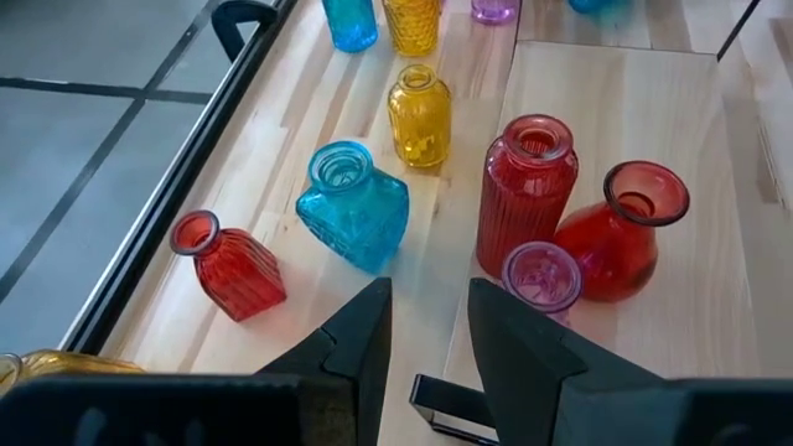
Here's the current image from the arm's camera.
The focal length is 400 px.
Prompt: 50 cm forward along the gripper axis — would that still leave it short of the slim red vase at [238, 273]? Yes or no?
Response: no

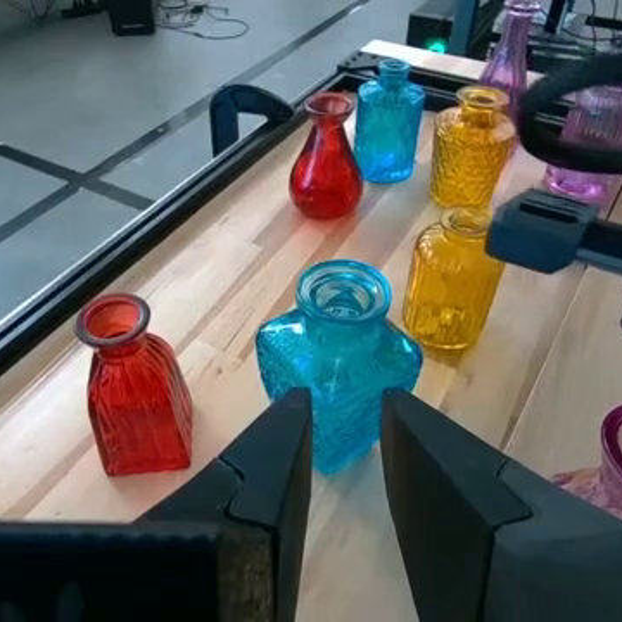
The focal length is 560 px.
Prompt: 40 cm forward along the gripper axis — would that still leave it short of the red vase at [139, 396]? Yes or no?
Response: no

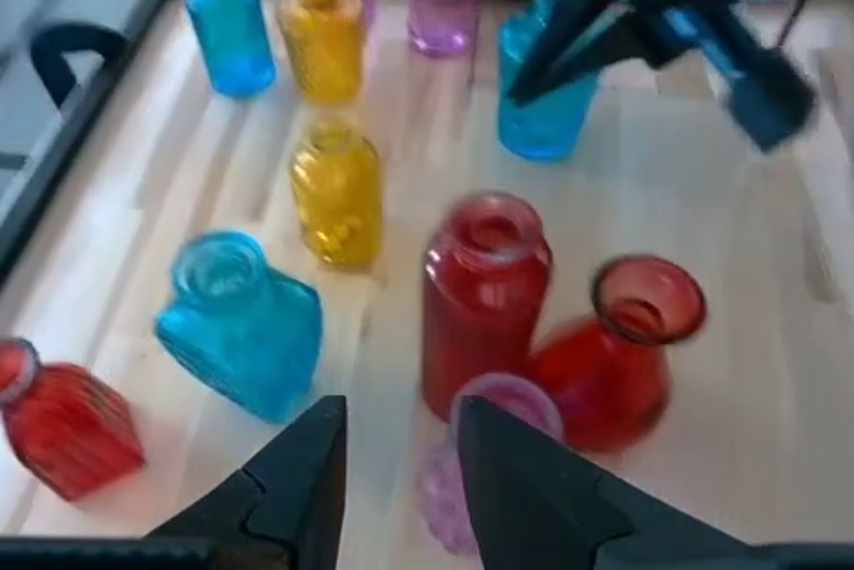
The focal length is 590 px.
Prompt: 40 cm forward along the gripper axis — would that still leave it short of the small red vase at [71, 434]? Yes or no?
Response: no

